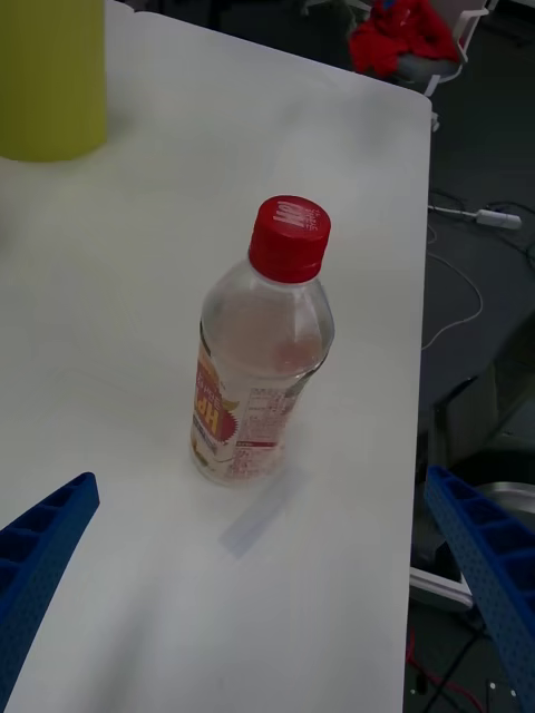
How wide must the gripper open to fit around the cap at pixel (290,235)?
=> approximately 30 mm
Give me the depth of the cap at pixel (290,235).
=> approximately 166 mm
